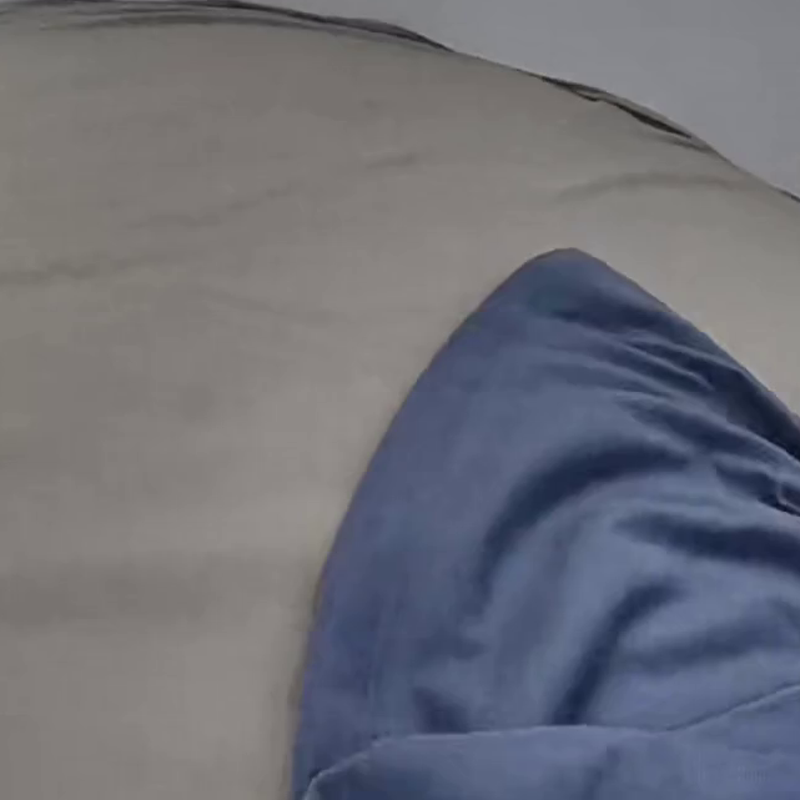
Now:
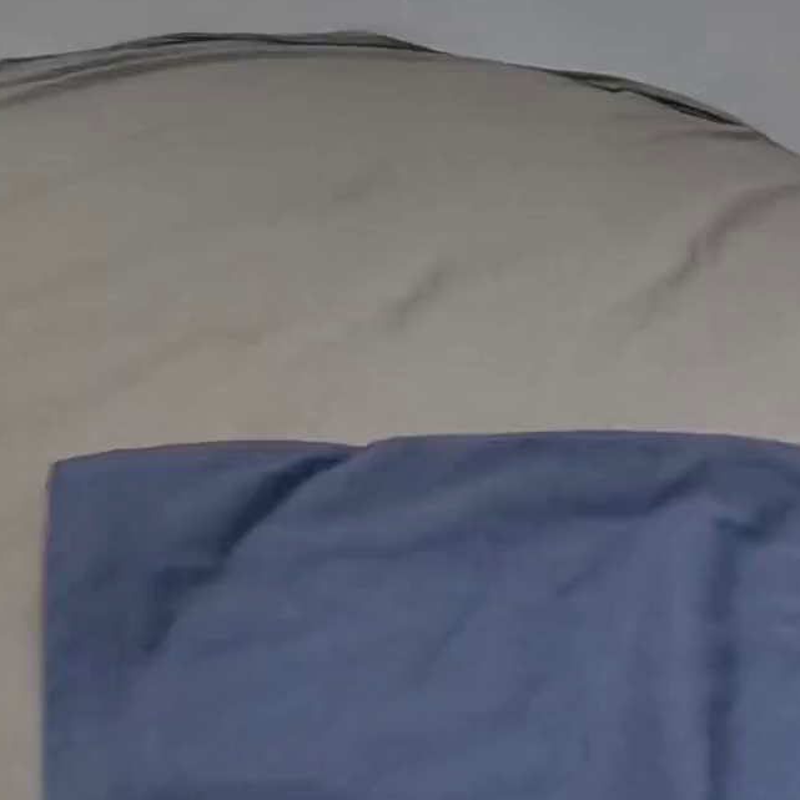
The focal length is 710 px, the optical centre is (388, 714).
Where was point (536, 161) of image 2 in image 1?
[510, 118]
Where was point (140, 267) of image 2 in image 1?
[226, 115]
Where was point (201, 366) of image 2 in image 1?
[273, 156]
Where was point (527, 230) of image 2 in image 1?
[494, 146]
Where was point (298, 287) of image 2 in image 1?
[335, 139]
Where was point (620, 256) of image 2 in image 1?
[560, 171]
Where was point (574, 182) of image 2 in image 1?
[537, 133]
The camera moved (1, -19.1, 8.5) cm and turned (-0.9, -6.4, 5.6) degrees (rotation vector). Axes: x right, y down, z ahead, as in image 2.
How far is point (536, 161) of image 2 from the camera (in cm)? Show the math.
Match in image 1: (510, 118)
Lens distortion: too large to triangulate
Estimated depth ≈ 42.2 cm
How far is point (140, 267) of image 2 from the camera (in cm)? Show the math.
Match in image 1: (226, 115)
Lens distortion: too large to triangulate
Estimated depth ≈ 28.4 cm
